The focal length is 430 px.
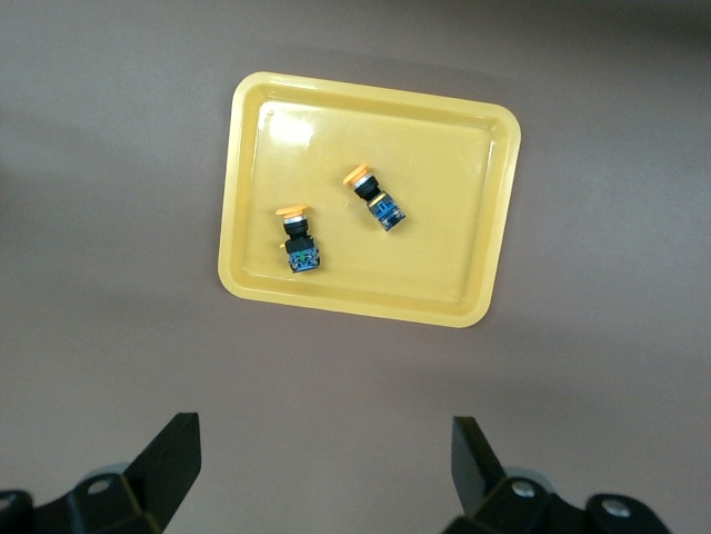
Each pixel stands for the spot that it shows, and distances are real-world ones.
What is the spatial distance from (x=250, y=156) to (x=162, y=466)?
45.3 centimetres

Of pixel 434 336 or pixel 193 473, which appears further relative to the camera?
pixel 434 336

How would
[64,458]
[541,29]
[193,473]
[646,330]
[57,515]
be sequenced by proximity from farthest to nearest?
[64,458]
[646,330]
[541,29]
[193,473]
[57,515]

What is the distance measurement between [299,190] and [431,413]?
1.115 feet

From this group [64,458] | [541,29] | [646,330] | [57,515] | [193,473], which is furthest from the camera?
[64,458]

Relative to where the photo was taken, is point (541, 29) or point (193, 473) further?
point (541, 29)

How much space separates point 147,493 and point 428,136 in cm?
48.3

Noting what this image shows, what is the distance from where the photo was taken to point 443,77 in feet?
1.67

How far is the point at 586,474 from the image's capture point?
23.07 inches

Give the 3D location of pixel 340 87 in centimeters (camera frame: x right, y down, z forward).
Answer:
(-2.1, -20.9, 49.5)

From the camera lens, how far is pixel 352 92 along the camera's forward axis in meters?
0.49

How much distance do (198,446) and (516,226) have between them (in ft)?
1.55

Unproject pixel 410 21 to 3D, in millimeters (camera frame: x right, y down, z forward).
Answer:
(61, -289, 500)

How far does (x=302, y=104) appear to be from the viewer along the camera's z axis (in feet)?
1.69

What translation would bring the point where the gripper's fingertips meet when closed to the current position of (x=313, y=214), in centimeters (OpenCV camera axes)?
(-4.5, -12.8, 37.4)

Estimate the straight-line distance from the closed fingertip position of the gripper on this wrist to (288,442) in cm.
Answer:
46.6

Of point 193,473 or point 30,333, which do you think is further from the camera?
point 30,333

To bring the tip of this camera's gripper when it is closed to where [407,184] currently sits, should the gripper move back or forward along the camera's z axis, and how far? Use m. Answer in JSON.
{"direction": "forward", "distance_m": 0.366}

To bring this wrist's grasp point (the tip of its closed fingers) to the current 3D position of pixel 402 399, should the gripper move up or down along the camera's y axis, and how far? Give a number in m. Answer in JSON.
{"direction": "down", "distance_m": 0.115}

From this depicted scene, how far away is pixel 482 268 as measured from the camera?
0.53 m

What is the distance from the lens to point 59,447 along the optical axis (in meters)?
0.59

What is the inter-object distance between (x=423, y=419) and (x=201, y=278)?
13.70 inches

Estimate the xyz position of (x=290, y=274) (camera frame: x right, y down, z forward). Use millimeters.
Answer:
(-87, 7, 551)

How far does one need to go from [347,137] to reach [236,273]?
21.6 centimetres

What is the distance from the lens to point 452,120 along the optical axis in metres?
0.51

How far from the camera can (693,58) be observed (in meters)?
0.50

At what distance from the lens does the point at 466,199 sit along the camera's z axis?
531 mm
